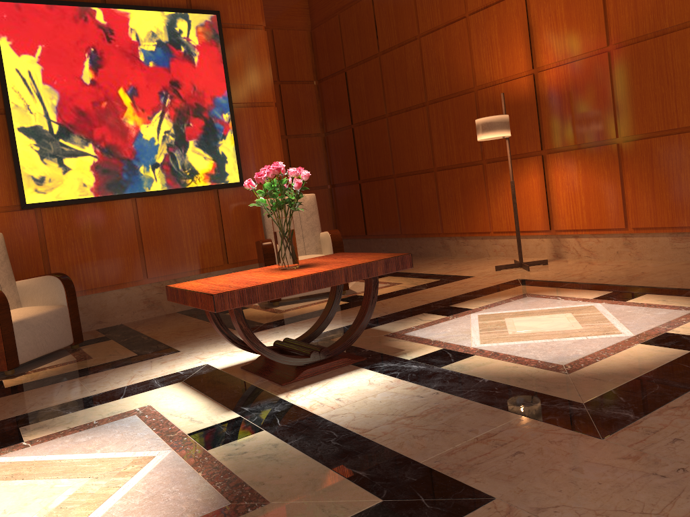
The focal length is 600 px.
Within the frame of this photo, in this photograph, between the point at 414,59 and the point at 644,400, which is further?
the point at 414,59

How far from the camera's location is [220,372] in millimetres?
3366

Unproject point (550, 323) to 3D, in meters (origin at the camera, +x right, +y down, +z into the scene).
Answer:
(1.20, 0.52, 3.51)

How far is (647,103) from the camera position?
4.97 metres

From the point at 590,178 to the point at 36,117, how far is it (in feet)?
16.1

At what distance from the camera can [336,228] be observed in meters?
9.30

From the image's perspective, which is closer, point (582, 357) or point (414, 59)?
point (582, 357)

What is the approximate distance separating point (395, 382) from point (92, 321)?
3525 mm

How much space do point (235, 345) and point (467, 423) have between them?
4.88 feet

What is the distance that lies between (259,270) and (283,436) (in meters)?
1.26

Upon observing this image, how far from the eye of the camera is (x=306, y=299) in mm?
5492

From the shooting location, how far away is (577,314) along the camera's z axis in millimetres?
3644

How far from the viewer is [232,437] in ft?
7.83

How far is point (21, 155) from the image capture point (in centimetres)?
493

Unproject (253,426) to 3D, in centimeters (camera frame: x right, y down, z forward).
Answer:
(-38, 80, 247)

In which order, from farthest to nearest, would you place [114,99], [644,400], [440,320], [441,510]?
1. [114,99]
2. [440,320]
3. [644,400]
4. [441,510]

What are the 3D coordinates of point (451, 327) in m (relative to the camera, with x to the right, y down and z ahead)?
(0.66, 0.58, 3.72)

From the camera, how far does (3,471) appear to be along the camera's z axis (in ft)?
7.67

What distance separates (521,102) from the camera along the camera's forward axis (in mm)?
6031

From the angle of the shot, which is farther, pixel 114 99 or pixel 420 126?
pixel 420 126

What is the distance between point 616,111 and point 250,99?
11.4 feet

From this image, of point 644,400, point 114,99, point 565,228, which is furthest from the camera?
point 565,228

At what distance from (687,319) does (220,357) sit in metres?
2.68
